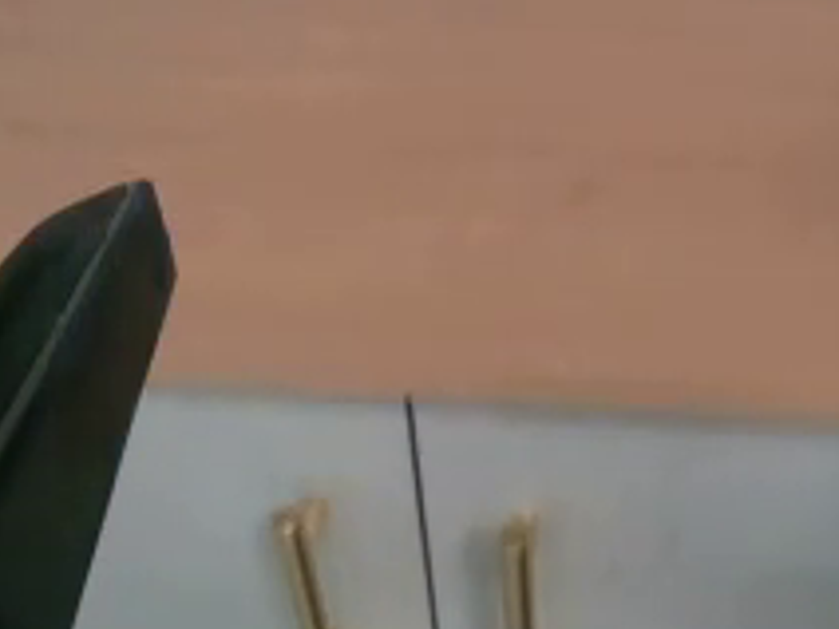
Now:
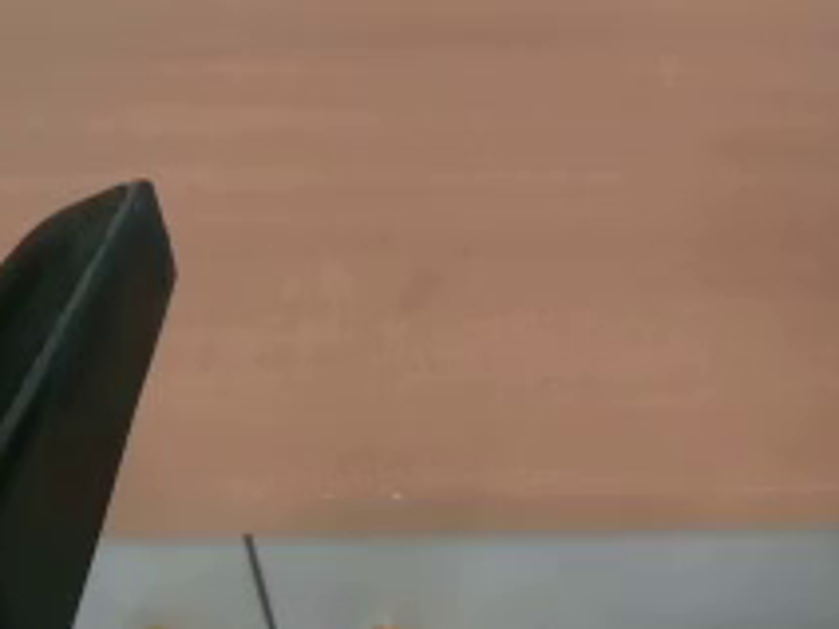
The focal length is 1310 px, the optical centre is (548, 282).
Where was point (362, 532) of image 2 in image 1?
[516, 404]
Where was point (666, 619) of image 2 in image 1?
[790, 523]
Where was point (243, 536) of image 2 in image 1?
[404, 404]
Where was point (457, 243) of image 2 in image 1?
[611, 159]
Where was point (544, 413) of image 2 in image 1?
[690, 312]
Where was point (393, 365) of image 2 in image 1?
[550, 261]
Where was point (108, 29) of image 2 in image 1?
out of view
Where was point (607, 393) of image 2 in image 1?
[750, 298]
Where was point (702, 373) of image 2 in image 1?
out of view
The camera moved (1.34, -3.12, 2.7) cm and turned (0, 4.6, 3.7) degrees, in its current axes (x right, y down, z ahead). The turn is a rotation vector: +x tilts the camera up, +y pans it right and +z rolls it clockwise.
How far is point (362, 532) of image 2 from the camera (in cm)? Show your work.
Same point in image 1: (516, 404)
Lens distortion: small
Corrected for the turn = (516, 404) rotated by (0, -4.6, -3.7) degrees = (418, 410)
Disparity in y = 410 - 532 = -122 px
Pixels from centre = 410 - 282 = 128 px
Depth = (focal length × move down - pixels from centre × move ahead) / disparity = (1310 × (-3.12) - 128 × 2.7) / (-122) = (-4087.2 - 345.6) / (-122) = -4432.8 / (-122) = 36.3 cm
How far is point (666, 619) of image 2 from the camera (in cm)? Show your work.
Same point in image 1: (790, 523)
Lens distortion: small
Corrected for the turn = (790, 523) rotated by (0, -4.6, -3.7) degrees = (697, 508)
Disparity in y = 508 - 619 = -111 px
Pixels from centre = 508 - 282 = 226 px
Depth = (focal length × move down - pixels from centre × move ahead) / disparity = (1310 × (-3.12) - 226 × 2.7) / (-111) = (-4087.2 - 610.2) / (-111) = -4697.4 / (-111) = 42.3 cm
